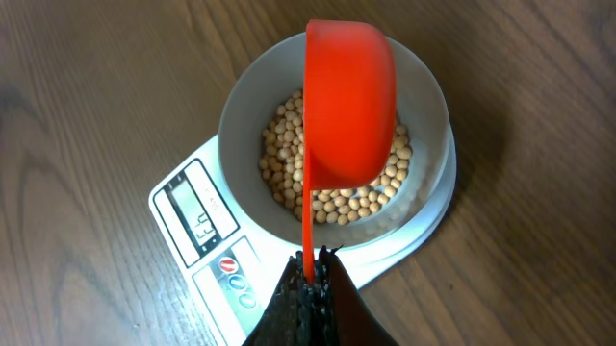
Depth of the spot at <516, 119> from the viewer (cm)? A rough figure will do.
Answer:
22cm.
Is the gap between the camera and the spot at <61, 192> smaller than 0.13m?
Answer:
Nope.
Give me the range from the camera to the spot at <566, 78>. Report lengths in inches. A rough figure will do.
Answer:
9in.
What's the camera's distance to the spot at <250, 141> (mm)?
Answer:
195mm.
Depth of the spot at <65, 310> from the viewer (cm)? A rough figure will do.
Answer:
27cm.
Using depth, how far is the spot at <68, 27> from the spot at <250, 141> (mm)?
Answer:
299mm.
